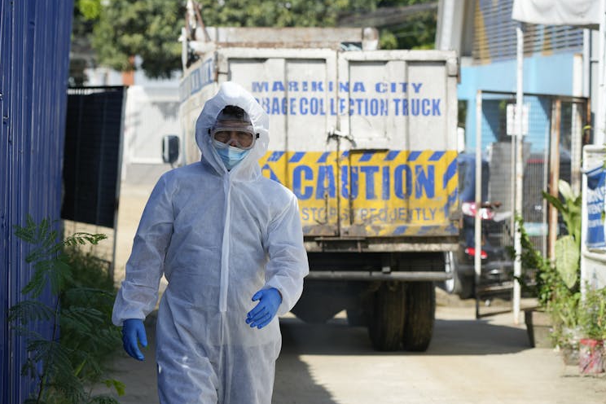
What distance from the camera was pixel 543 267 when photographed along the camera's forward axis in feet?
36.0

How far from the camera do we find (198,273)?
16.2 ft

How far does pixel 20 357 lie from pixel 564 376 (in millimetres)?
4825

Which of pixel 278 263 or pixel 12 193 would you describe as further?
pixel 12 193

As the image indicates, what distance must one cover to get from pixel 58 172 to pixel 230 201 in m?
4.34

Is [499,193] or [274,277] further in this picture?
[499,193]

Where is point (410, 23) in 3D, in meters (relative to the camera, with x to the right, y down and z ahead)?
(3.03, -5.02, 33.13)

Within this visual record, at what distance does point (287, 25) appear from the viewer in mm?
32599

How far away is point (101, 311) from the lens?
6976 mm

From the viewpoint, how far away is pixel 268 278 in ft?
16.5

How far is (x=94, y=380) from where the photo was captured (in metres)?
8.10

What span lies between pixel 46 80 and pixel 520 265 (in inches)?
234

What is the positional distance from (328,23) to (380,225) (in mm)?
23715

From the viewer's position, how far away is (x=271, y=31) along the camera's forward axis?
1299 centimetres

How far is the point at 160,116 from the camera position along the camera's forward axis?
38.3 meters

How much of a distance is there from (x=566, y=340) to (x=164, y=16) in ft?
82.1

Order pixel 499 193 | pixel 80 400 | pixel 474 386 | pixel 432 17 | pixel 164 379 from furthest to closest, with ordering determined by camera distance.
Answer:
1. pixel 432 17
2. pixel 499 193
3. pixel 474 386
4. pixel 80 400
5. pixel 164 379

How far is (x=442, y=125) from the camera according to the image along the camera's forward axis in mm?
10180

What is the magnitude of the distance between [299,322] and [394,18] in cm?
2017

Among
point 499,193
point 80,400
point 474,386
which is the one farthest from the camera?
point 499,193

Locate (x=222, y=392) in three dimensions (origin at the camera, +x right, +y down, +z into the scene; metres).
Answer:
(-0.34, 0.80, 4.95)

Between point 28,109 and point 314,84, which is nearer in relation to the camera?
point 28,109

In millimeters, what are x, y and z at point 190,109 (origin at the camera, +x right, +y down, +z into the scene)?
(-1107, -907, 11571)
